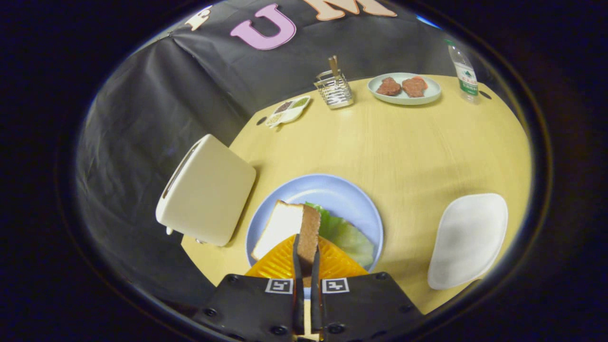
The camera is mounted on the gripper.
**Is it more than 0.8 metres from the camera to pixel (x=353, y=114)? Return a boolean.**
False

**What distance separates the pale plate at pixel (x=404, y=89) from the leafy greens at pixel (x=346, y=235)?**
0.416 metres

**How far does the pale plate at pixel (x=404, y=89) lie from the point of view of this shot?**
0.284 metres

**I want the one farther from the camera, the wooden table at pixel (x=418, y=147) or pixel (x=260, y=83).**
Pixel (x=260, y=83)

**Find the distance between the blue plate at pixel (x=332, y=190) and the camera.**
0.232 metres

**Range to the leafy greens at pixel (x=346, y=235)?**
0.175 metres

